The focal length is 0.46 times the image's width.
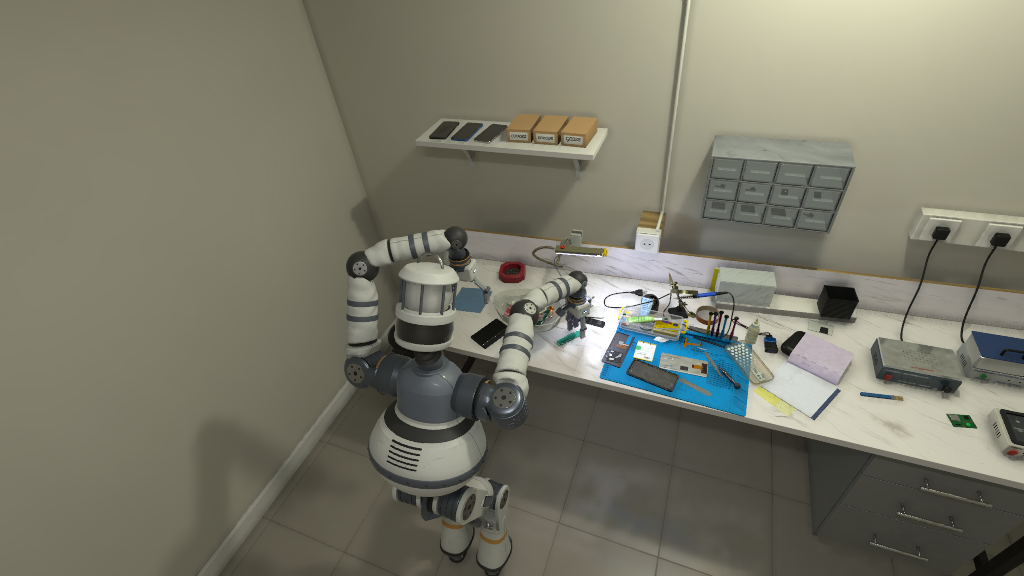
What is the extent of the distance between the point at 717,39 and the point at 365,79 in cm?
136.7

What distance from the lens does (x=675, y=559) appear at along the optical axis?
1880 millimetres

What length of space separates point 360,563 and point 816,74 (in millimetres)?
2392

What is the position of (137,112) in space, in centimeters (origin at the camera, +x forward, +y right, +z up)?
(144.0, -111.0, 52.0)

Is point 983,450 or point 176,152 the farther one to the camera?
point 176,152

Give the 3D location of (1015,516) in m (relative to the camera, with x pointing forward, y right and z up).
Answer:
(1.433, 1.486, -0.674)

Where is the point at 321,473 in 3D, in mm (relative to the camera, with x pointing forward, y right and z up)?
(2304, -904, -880)

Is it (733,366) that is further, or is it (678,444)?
(678,444)

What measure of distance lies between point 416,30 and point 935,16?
1588 mm

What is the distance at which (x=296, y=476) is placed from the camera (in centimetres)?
230.4

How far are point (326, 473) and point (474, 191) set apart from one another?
1.500m

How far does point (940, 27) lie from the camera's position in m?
1.286

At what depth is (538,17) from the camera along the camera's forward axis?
1.635m

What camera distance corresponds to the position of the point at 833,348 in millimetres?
1596

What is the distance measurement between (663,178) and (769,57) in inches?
20.05

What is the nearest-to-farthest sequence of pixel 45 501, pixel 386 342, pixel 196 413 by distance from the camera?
pixel 45 501 < pixel 196 413 < pixel 386 342

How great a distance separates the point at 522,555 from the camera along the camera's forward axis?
1.945 metres

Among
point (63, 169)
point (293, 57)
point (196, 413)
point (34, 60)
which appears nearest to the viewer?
point (34, 60)

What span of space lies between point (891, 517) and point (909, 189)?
109.4cm

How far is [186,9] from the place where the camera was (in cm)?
151.8

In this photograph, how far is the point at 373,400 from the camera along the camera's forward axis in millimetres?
2601

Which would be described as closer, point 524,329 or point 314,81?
point 524,329

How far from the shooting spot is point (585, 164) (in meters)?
1.921
